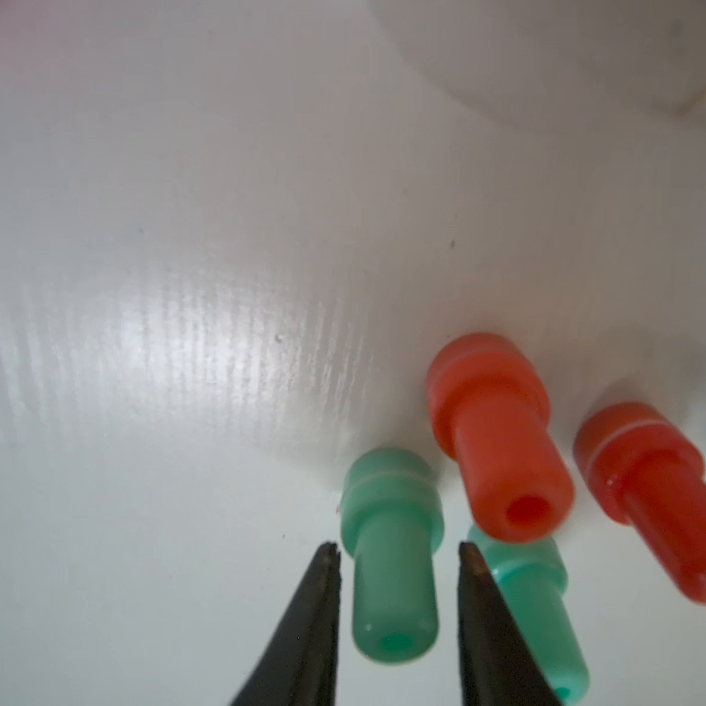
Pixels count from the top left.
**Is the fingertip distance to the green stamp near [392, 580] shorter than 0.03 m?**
Yes.

